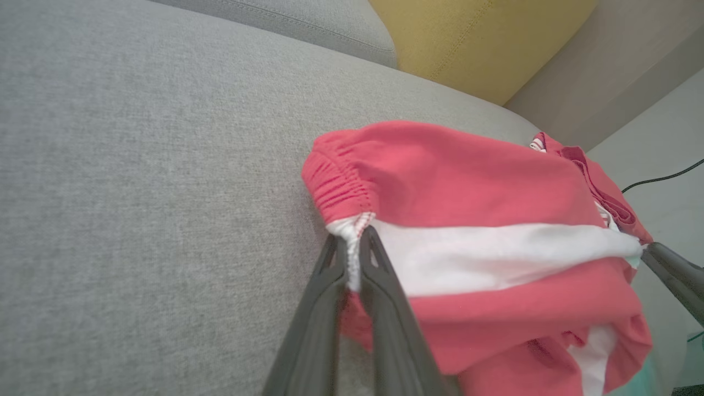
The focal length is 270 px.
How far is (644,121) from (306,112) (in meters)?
0.926

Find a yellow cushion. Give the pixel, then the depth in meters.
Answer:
(478, 38), 0.490 meters

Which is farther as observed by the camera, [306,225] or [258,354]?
[306,225]

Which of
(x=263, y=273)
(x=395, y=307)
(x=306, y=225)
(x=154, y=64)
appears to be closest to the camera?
(x=395, y=307)

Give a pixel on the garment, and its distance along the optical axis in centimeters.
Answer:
[467, 192], 12.2 centimeters

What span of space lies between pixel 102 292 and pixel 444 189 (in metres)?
0.135

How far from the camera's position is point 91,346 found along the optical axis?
0.259ft

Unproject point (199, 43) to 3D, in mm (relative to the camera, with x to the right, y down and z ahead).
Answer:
(-111, -121, 190)

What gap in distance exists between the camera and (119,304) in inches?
3.44

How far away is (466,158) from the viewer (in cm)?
12.1

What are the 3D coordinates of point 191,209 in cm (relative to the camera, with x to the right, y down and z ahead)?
(-6.9, -0.1, 11.5)

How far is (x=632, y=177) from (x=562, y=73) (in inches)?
13.80

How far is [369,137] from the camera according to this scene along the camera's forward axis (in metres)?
0.112

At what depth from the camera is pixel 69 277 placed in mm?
85

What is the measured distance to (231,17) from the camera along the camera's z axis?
1.165 ft

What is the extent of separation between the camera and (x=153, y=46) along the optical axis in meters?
0.167

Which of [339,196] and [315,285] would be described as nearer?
[315,285]

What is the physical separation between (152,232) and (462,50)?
591 mm

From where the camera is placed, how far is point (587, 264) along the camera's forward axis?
131 millimetres
